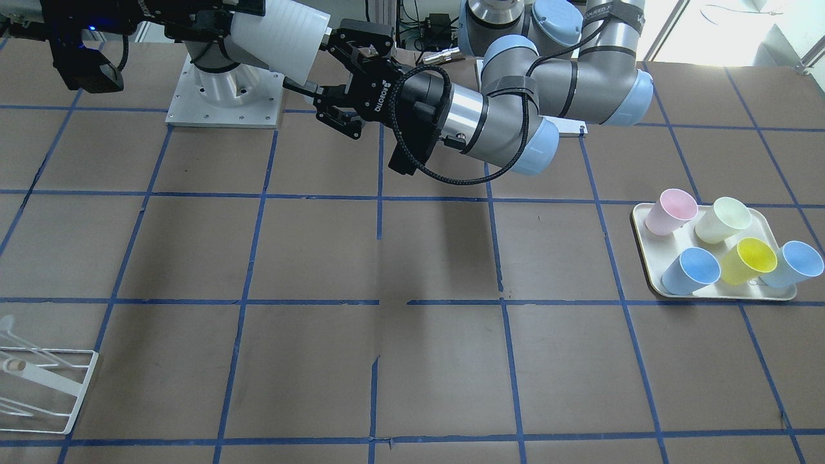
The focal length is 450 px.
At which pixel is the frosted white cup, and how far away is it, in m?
(285, 40), 0.448 m
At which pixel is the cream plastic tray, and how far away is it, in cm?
(679, 264), 84.4 cm
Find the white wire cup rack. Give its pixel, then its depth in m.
(38, 376), 0.648 m
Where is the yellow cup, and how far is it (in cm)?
(751, 257), 88.5 cm
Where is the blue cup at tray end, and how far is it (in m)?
(797, 260), 0.879 m
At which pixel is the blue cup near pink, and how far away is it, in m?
(695, 267), 0.876 m
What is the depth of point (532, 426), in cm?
75.0
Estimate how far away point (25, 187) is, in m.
0.940
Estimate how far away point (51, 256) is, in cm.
86.5
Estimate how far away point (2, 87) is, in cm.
107.8
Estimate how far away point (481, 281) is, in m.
0.883
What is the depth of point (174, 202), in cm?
94.2
